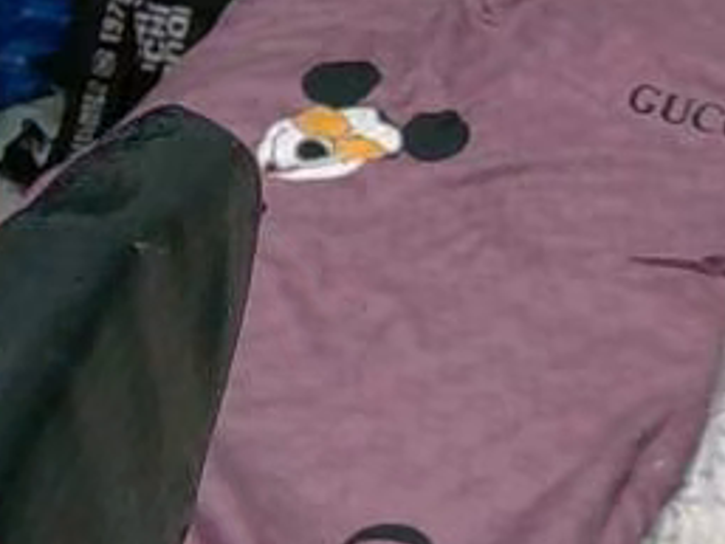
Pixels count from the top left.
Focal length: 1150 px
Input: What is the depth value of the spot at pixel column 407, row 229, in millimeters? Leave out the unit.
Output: 685
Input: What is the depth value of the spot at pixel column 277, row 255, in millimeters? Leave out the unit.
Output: 675
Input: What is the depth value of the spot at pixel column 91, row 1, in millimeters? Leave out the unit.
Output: 1209
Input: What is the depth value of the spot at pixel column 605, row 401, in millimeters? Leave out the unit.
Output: 569
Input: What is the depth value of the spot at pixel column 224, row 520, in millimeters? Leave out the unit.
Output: 531
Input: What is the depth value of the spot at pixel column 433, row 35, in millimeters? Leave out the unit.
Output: 842
